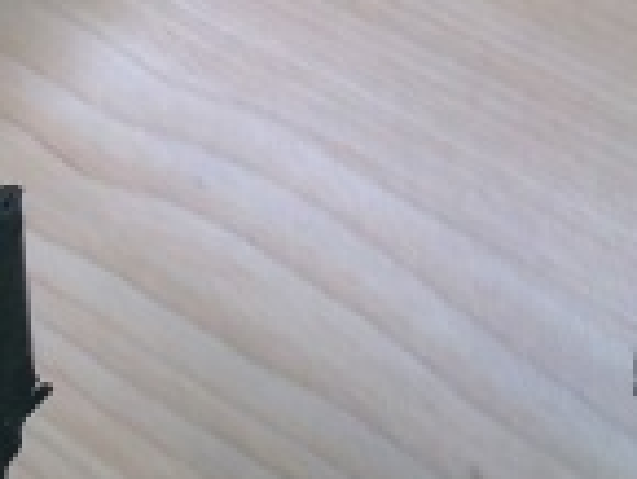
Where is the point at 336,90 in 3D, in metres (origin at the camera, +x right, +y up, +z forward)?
(0.003, 0.032, 0.201)

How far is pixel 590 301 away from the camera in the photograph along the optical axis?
7.06 inches

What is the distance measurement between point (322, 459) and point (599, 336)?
0.054 m

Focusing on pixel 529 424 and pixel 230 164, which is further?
pixel 230 164

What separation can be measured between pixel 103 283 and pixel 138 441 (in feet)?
0.103

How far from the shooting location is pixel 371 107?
19.9 cm

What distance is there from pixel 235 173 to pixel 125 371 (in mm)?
45

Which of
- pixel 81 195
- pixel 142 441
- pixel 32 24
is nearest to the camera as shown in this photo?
pixel 142 441

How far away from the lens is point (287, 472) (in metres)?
0.166

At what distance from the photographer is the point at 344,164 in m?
0.193

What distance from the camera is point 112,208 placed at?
18.8 cm

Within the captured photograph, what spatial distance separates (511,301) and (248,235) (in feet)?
0.167

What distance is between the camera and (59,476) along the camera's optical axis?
16.5cm

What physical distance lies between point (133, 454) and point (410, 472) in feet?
0.156

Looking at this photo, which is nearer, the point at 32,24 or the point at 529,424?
the point at 529,424

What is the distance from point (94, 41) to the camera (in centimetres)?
20.7

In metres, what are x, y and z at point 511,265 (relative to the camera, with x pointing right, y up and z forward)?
(0.036, -0.005, 0.182)

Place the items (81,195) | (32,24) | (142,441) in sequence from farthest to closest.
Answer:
(32,24) → (81,195) → (142,441)

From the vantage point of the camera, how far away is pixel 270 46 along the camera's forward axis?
0.676ft

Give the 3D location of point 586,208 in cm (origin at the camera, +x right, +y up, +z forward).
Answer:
(5.1, 0.6, 18.8)

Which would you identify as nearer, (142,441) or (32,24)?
(142,441)

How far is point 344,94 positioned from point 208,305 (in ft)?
0.178

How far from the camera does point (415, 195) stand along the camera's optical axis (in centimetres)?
18.9
